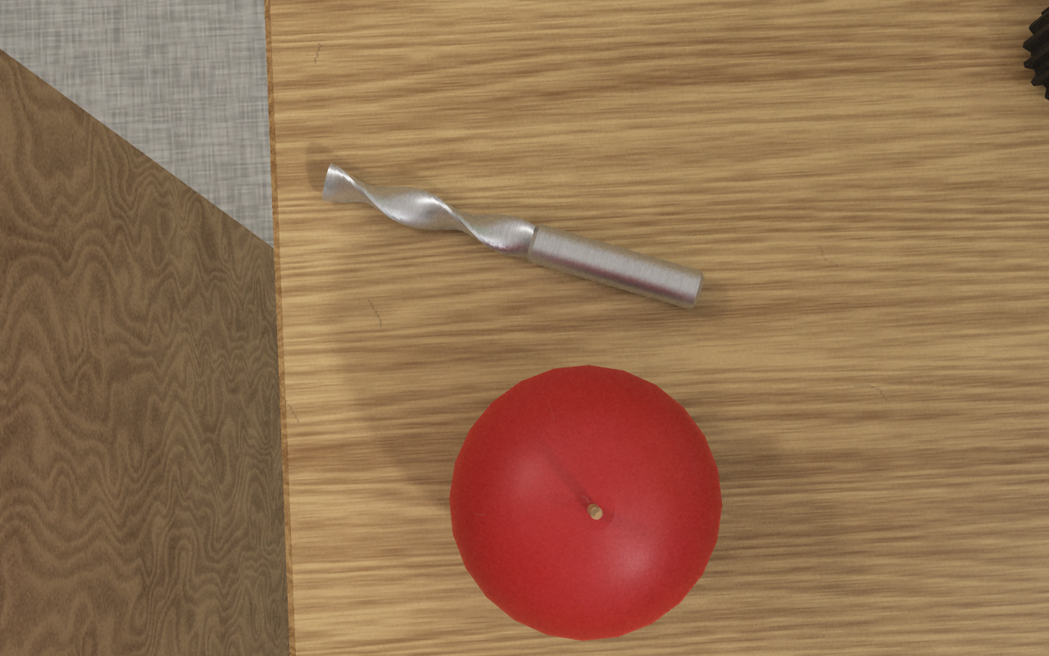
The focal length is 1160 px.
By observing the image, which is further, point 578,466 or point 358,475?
point 358,475

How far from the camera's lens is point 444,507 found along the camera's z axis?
30.1 centimetres

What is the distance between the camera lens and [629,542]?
0.244 meters

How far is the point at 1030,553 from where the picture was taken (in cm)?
30.1

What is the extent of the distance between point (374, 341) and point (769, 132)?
0.391 ft

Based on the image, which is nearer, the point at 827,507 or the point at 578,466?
the point at 578,466

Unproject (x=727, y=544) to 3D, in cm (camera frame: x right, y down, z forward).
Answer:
(5.3, 5.6, 30.1)

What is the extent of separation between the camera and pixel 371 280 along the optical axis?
306mm

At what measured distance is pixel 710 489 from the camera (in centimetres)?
25.7

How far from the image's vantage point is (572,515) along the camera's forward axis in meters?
0.243

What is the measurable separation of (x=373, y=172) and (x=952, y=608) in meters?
0.190

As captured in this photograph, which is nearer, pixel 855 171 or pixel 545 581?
pixel 545 581

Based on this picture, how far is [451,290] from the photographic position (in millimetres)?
306

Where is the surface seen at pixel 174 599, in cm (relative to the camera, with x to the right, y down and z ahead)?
(-24.0, 18.6, 79.2)

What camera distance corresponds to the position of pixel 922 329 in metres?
0.306

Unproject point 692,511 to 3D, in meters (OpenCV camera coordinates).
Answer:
(0.037, 0.040, 0.251)

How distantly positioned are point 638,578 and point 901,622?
94 millimetres

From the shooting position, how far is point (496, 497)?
0.817 ft

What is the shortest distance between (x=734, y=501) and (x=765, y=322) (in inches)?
1.88

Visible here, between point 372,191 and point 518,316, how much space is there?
0.164 ft

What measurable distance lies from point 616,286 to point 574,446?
66 millimetres
